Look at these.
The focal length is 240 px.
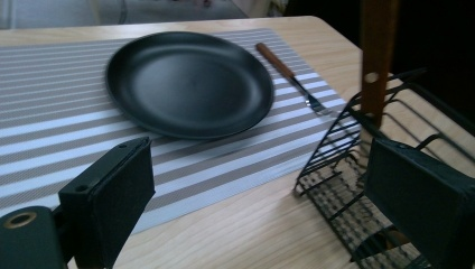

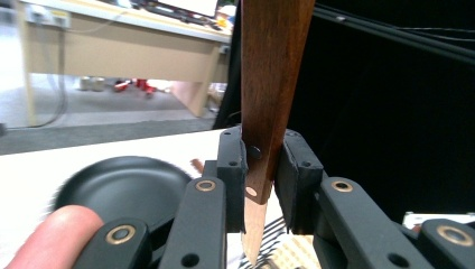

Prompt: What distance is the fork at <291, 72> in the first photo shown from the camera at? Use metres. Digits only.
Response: 0.397

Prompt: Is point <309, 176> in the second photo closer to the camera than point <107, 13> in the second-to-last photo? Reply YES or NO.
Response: YES

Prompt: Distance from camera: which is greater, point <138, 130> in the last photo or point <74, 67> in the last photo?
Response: point <138, 130> in the last photo

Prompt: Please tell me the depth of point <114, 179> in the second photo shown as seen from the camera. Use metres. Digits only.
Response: 0.403

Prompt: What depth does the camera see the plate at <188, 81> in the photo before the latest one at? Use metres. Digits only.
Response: 0.331

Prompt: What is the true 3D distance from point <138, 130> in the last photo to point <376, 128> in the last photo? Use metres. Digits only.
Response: 1.600

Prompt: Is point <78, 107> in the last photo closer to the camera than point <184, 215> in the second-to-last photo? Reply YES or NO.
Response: NO

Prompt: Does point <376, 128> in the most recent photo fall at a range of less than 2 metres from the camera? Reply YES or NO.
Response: YES

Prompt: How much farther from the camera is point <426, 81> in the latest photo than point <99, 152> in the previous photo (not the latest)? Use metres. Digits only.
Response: 0.730

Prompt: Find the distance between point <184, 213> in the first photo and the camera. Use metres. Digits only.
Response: 0.223

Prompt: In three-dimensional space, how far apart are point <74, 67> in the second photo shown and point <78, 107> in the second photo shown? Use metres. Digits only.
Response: 0.446

